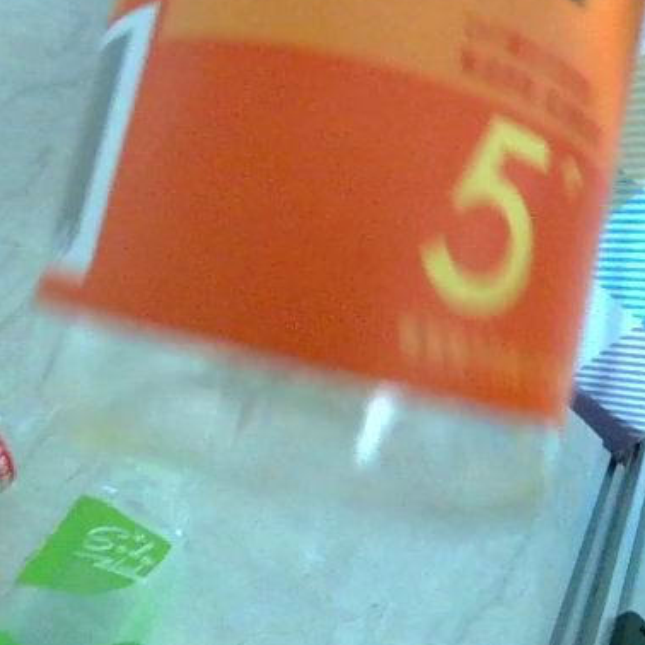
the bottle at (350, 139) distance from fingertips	6.2 centimeters.
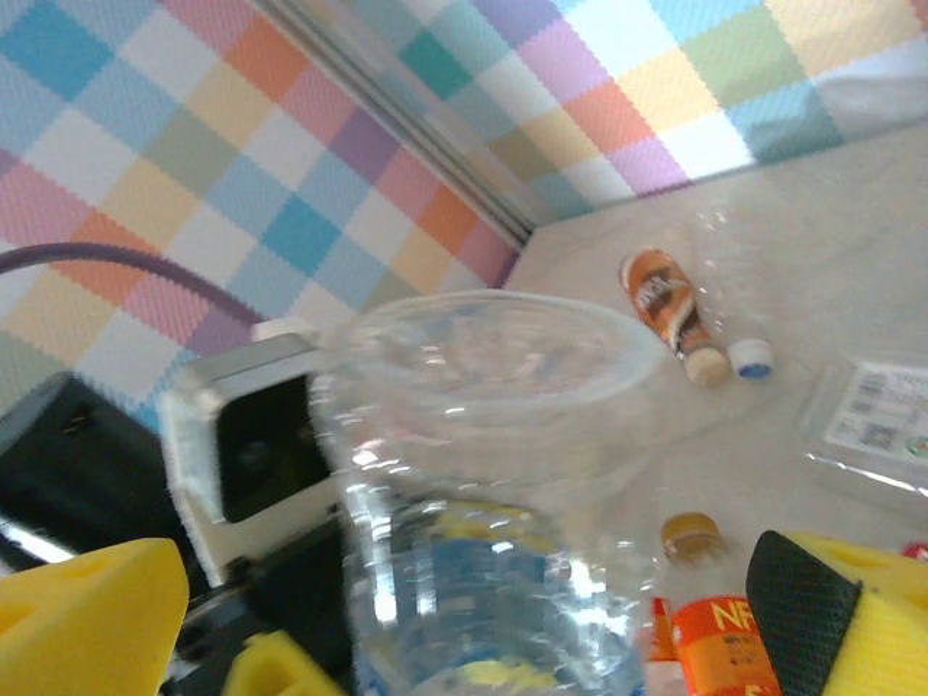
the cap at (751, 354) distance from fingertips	43.4 centimeters.
